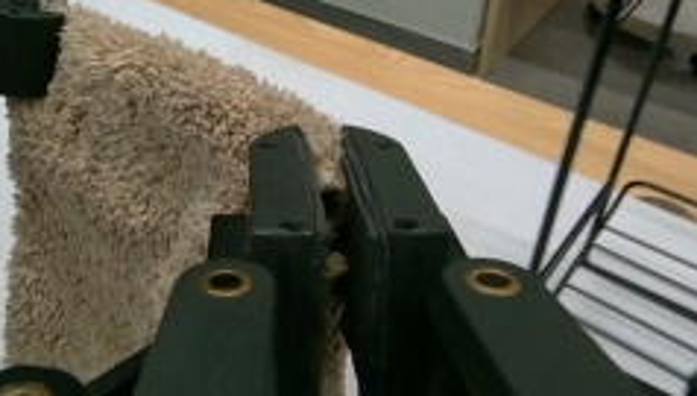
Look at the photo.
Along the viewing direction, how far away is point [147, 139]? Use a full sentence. The camera depth at point [147, 139] is 14.5 cm.
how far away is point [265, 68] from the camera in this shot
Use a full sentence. The camera sees point [265, 68] at a depth of 52.6 cm.
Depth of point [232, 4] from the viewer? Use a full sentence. The range from the camera to point [232, 4] is 65.4 cm.
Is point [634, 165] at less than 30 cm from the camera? No
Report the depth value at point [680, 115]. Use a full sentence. In camera coordinates, point [680, 115] has a depth of 157.9 cm.
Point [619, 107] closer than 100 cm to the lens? No
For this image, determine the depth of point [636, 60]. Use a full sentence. Looking through the camera, point [636, 60] is about 176.2 cm away.
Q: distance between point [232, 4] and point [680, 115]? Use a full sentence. Point [232, 4] and point [680, 115] sit about 128.4 cm from each other.
